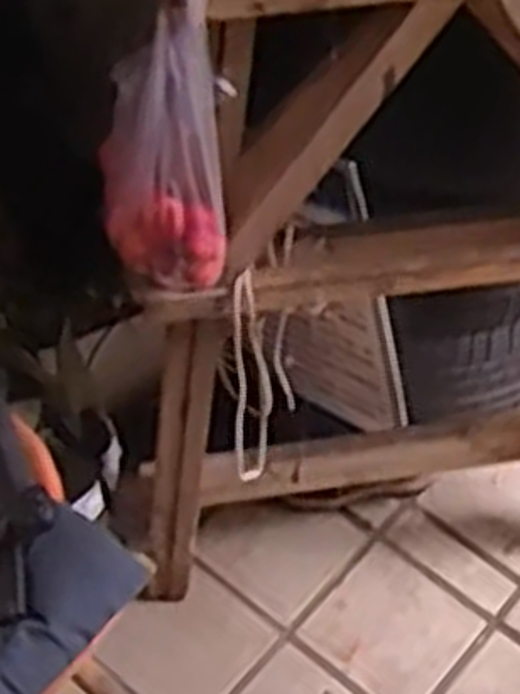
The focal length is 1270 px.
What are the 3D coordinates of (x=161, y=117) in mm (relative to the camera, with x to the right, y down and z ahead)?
(-96, -223, 1227)

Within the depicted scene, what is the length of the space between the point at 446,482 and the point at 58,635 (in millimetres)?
800

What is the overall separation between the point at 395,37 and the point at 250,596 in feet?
3.08

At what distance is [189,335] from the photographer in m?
1.48

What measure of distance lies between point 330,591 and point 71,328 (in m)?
0.54

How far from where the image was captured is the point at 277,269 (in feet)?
4.74

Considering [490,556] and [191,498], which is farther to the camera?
[490,556]

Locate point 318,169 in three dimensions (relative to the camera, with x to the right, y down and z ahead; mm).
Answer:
(59, -179, 1286)

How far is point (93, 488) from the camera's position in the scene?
169.6 cm

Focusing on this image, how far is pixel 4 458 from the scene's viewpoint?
4.477ft

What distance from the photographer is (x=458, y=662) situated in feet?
5.95

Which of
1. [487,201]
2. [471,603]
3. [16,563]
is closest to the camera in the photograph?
[16,563]

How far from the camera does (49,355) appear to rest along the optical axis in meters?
1.76

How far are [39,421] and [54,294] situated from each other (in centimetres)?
29.4

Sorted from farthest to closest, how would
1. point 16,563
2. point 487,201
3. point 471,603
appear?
point 471,603 > point 487,201 > point 16,563

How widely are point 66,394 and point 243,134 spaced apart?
552 millimetres

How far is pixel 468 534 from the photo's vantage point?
1936 mm

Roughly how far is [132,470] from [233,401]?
29.0 centimetres

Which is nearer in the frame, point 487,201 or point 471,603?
point 487,201

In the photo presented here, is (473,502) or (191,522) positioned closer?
(191,522)

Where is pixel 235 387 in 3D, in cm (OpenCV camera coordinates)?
(-3.0, 4.9, 153.8)

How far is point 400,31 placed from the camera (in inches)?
48.03

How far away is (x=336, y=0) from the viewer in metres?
1.19
